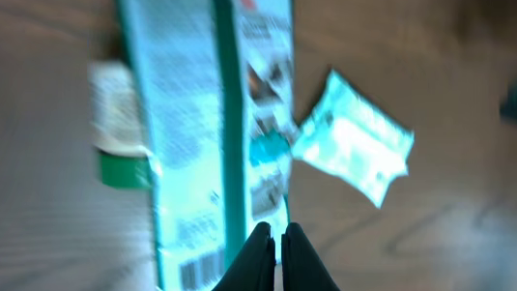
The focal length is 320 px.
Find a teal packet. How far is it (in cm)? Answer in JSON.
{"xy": [353, 142], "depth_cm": 32.8}
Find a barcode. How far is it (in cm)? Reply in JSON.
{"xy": [202, 270], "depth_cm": 23.9}
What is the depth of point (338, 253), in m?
0.349
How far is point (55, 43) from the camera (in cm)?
23.1
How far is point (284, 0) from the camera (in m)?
0.259
